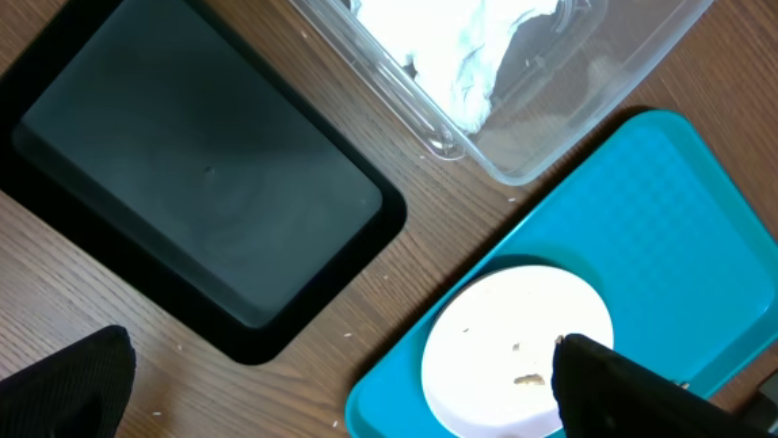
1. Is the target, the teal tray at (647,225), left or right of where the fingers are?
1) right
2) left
1
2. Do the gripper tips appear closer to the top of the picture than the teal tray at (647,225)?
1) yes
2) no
2
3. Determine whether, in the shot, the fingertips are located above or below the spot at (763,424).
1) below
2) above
2
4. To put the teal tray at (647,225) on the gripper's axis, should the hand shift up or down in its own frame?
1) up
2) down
2
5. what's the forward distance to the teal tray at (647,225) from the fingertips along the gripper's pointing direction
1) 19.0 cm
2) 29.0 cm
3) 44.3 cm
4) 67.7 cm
2
